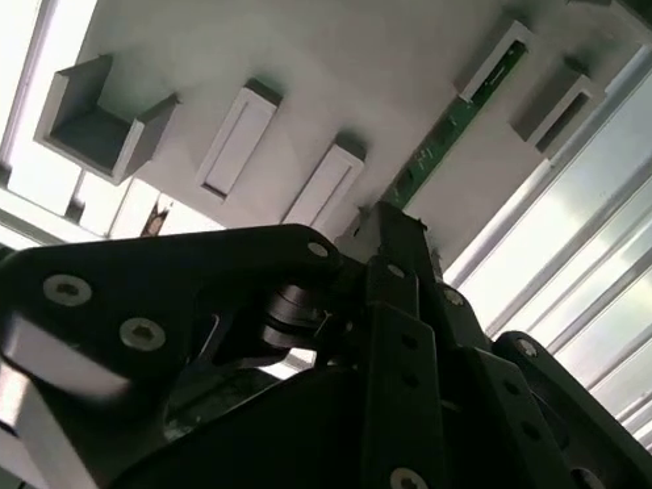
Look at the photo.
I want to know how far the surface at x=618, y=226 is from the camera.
about 26.9 cm

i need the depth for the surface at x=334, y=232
about 27.3 cm

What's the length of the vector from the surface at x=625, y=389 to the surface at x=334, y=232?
about 21.9 cm

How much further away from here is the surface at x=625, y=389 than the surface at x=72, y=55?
about 6.9 cm

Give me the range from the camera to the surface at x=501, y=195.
about 25.8 cm

